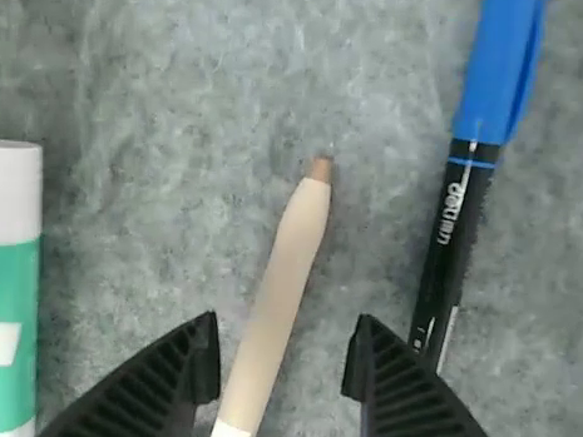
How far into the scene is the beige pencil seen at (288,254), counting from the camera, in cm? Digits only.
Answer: 14.4
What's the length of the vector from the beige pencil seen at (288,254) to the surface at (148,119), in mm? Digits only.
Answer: 50
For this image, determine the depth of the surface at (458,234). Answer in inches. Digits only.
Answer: 5.7
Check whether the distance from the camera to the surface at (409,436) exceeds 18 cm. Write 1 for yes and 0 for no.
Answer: 0
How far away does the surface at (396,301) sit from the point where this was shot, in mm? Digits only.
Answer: 158
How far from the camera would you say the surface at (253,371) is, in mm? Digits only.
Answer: 147
